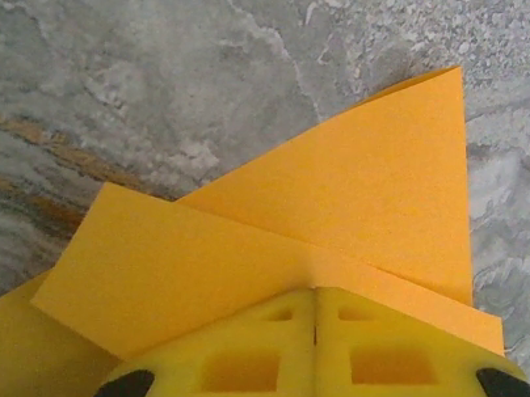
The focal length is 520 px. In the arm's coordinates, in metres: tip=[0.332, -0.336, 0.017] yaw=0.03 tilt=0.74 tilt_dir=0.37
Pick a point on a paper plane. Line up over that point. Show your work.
Paper plane: at (364, 189)
Going straight down, the gripper lands at: (305, 313)
Error right in the image ≈ 0.011 m
Error up in the image ≈ 0.023 m
Image right, in the arm's axes = (cos(yaw), sin(yaw)) = (cos(0.03), sin(0.03)) = (1.000, 0.030)
Image up, in the arm's axes = (-sin(yaw), cos(yaw)) = (-0.030, 1.000)
Move = error right × image right + error up × image up = 0.011 × (1.000, 0.030) + 0.023 × (-0.030, 1.000) = (0.010, 0.023) m
Target = tip + move = (0.332, -0.336) + (0.010, 0.023) = (0.342, -0.313) m
Distance to move = √(0.010² + 0.023²) = 0.025 m
Lined up to begin with (within 0.02 m)? 0.025 ≥ 0.02, so no
